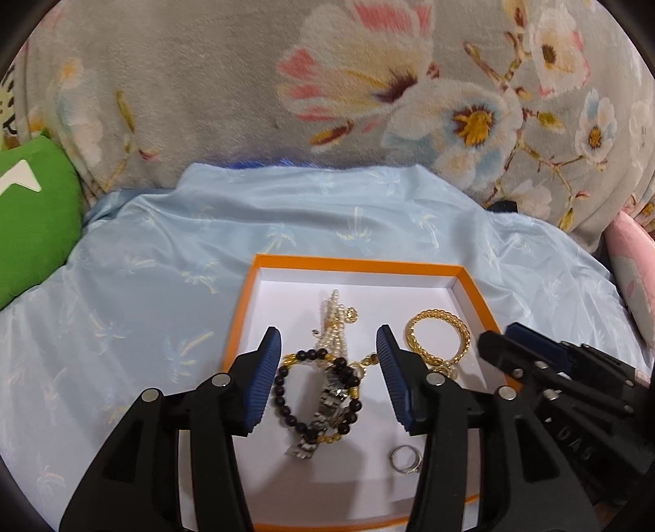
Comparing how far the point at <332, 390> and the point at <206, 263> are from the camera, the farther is the point at <206, 263>.
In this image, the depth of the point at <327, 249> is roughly 26 centimetres.
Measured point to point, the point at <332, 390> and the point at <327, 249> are 15 centimetres apart.
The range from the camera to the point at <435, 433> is 5 centimetres.
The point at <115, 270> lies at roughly 21 centimetres from the camera.
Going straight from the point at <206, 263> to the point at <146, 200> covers 16 centimetres.
